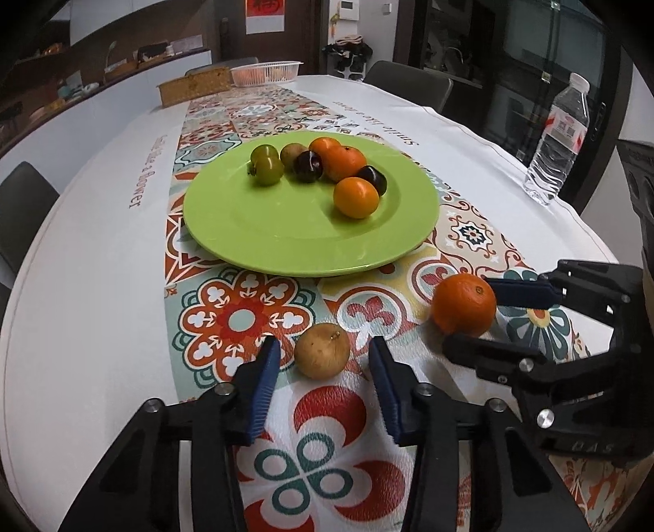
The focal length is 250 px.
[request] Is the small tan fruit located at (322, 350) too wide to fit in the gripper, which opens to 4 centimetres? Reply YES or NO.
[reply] NO
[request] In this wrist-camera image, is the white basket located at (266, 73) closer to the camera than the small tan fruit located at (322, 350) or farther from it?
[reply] farther
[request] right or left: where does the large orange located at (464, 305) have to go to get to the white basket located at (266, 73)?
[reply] left
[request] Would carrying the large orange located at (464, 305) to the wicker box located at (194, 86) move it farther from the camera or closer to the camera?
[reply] farther
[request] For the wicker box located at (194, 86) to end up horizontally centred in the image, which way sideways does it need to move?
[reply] right
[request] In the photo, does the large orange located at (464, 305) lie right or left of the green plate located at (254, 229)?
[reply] right
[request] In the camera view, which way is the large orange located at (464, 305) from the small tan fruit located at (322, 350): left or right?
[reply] right
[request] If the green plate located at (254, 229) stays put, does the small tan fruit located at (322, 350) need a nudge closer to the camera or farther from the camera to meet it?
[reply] farther
